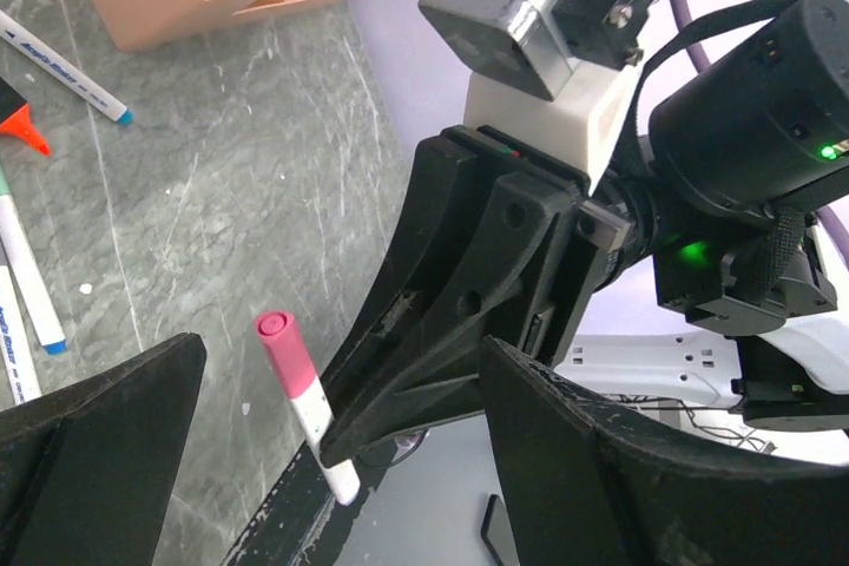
Prompt: Is the pink-ended pen further left than the gripper is?
Response: Yes.

Prompt: In the left-right direction, how far is the orange cap from the fingers, in centimeters? Roughly is fine. Count right as positive.
Response: -19

Prompt: What's the approach-axis offset to the orange cap from the fingertips, in centimeters? Roughly is fine.
Response: 16

